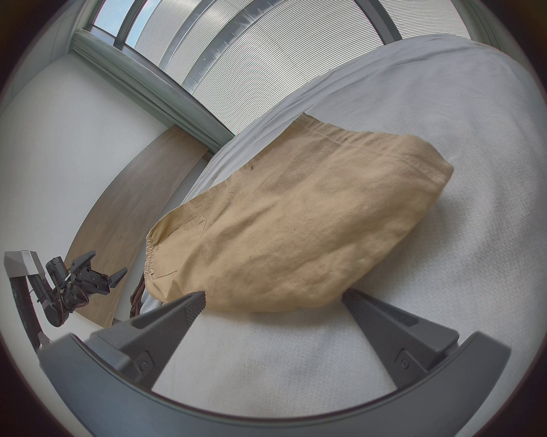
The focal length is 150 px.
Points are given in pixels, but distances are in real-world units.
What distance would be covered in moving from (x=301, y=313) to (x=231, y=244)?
0.288ft

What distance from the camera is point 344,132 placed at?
0.142 metres

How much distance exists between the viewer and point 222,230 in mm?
163

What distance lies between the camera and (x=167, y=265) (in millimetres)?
223

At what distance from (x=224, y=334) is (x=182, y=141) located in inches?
54.51

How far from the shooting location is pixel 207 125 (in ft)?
3.297

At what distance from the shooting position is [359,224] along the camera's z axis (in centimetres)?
6.5

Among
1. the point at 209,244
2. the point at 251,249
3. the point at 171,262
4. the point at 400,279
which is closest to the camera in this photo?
the point at 400,279

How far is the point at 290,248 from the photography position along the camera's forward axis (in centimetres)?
8.5

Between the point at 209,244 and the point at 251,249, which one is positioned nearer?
the point at 251,249

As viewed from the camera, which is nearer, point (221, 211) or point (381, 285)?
point (381, 285)

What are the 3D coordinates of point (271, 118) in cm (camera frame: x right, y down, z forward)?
(-0.6, -39.4, 51.2)

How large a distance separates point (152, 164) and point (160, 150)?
14.7 cm

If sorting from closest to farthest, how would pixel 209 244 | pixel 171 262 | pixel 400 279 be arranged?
pixel 400 279 < pixel 209 244 < pixel 171 262

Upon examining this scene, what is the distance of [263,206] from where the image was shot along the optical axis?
156mm

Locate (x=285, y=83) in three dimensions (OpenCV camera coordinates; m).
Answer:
(0.084, -0.929, 0.792)

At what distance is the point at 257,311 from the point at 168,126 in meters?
1.561

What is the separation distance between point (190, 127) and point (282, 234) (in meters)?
1.369

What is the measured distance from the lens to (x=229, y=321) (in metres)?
0.122

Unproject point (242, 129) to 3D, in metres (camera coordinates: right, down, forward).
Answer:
(-0.258, -0.757, 1.121)

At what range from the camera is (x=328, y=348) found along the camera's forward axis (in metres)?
0.062

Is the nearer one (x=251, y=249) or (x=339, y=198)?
(x=339, y=198)
